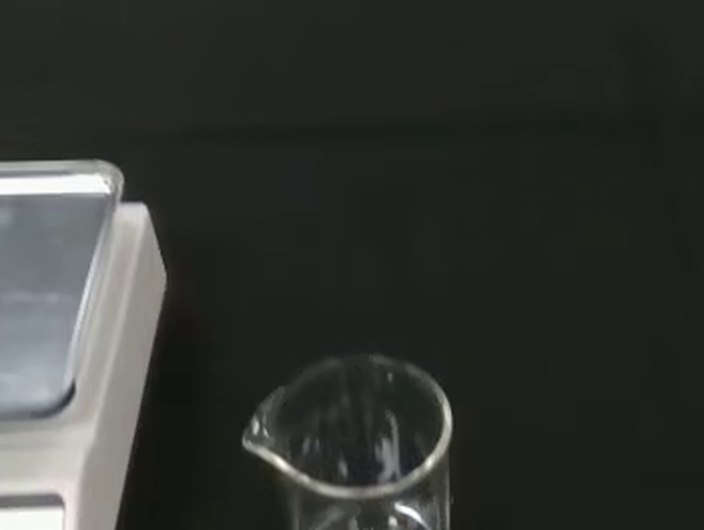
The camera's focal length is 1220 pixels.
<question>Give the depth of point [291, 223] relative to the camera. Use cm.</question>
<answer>Around 67.3 cm.</answer>
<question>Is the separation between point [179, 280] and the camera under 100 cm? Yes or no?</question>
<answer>Yes.</answer>
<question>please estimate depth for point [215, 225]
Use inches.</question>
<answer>Around 26.5 in.</answer>
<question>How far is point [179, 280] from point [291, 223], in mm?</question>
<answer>Around 70 mm.</answer>
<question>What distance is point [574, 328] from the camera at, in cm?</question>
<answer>Around 60.0 cm.</answer>
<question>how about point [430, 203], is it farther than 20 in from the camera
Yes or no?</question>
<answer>Yes.</answer>
